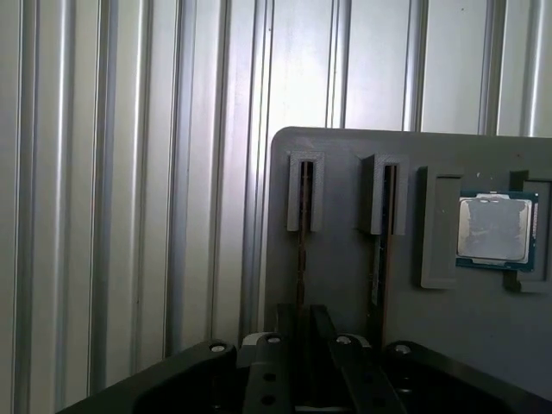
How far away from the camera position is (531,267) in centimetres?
15.7

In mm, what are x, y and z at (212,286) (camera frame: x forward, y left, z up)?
(176, 33, -39)

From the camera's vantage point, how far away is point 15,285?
0.578 ft

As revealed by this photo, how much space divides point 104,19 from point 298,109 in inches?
4.30

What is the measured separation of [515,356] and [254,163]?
0.539 feet

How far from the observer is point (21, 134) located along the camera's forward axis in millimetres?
173

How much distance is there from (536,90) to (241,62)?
15.0 centimetres

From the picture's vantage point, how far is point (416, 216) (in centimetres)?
16.5

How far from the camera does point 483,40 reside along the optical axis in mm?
170

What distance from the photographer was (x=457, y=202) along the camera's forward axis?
0.521ft

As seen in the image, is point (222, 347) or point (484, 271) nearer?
point (222, 347)

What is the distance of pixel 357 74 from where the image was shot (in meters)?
0.171

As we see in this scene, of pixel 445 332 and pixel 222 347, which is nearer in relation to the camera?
pixel 222 347

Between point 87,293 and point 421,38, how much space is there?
216 millimetres

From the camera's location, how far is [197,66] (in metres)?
0.172

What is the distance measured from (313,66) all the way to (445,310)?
0.457ft

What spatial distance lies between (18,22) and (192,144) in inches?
4.25

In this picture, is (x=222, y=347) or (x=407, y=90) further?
(x=407, y=90)

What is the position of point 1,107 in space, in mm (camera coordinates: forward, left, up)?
(173, 141, 53)

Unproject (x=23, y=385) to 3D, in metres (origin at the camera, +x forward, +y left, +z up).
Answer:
(0.178, 0.133, -0.092)

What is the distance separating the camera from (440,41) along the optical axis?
0.171 metres
